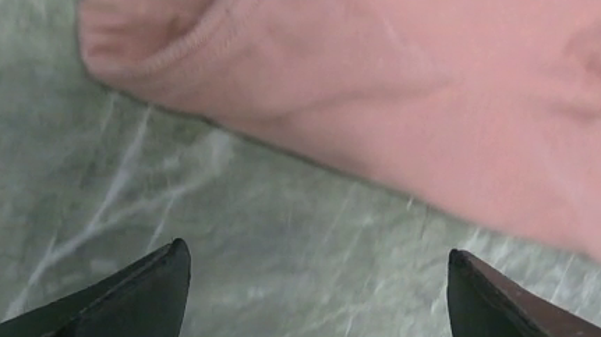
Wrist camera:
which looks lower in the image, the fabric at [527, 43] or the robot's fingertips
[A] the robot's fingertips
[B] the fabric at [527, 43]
A

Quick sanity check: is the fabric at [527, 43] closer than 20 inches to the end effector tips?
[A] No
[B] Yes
B

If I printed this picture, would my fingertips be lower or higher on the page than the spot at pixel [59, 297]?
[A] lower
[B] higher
B

